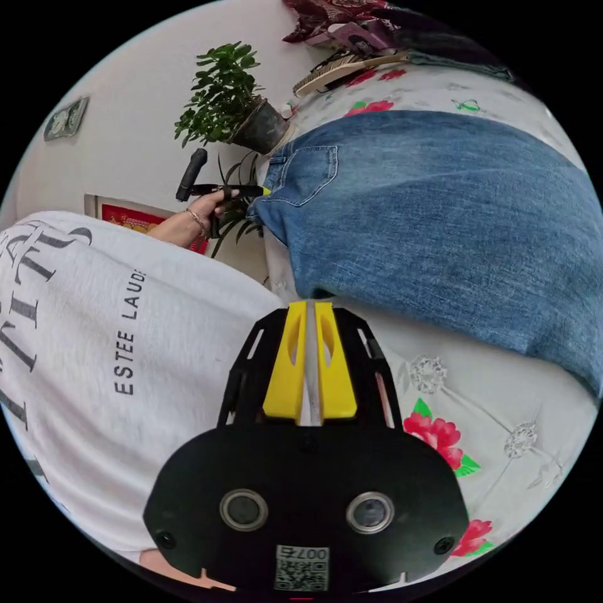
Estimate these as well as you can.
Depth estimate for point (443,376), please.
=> The camera is 10.0 cm from point (443,376).
